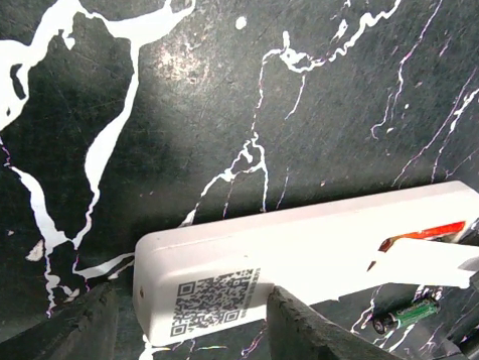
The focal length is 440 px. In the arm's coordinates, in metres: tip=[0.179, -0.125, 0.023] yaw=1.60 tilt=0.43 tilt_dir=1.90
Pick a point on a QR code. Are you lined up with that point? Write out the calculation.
QR code: at (214, 298)
Going straight down, the gripper lands at: (189, 289)
Error right in the image ≈ 0.003 m
Error up in the image ≈ 0.007 m (as if seen from straight overhead; perspective puts the point's pixel below the landing spot)
Image right, in the arm's axes = (cos(yaw), sin(yaw)) = (cos(1.60), sin(1.60)) = (-0.029, 1.000)
Image up, in the arm's axes = (-sin(yaw), cos(yaw)) = (-1.000, -0.029)
Move = error right · image right + error up · image up = 0.003 · (-0.029, 1.000) + 0.007 · (-1.000, -0.029) = (-0.007, 0.003) m
Target = tip + move = (0.179, -0.125) + (-0.007, 0.003) = (0.172, -0.122) m
Length of the move = √((-0.007)² + 0.003²) = 0.008 m
Lined up (within 0.02 m)? 0.008 < 0.02, so yes
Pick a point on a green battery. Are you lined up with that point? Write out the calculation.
Green battery: at (413, 314)
Going straight down, the gripper lands at: (189, 289)
Error right in the image ≈ 0.142 m
Error up in the image ≈ -0.092 m
Image right, in the arm's axes = (cos(yaw), sin(yaw)) = (cos(1.60), sin(1.60)) = (-0.029, 1.000)
Image up, in the arm's axes = (-sin(yaw), cos(yaw)) = (-1.000, -0.029)
Move = error right · image right + error up · image up = 0.142 · (-0.029, 1.000) + (-0.092) · (-1.000, -0.029) = (0.088, 0.145) m
Target = tip + move = (0.179, -0.125) + (0.088, 0.145) = (0.267, 0.020) m
Length of the move = √(0.088² + 0.145²) = 0.170 m
Lined up (within 0.02 m)? 0.170 ≥ 0.02, so no
